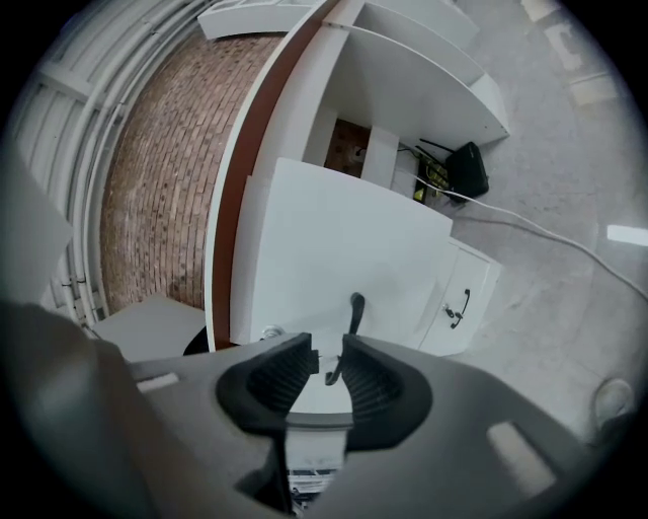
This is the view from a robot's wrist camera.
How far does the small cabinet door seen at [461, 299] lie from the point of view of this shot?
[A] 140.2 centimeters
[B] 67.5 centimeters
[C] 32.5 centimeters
C
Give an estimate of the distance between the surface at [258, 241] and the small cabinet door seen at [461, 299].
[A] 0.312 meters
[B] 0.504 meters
B
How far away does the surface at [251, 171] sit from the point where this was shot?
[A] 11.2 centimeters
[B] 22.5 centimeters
B
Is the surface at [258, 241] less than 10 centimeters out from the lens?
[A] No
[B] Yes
A
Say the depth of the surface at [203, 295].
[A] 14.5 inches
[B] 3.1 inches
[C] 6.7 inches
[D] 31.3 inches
D
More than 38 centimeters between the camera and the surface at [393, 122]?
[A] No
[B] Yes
B
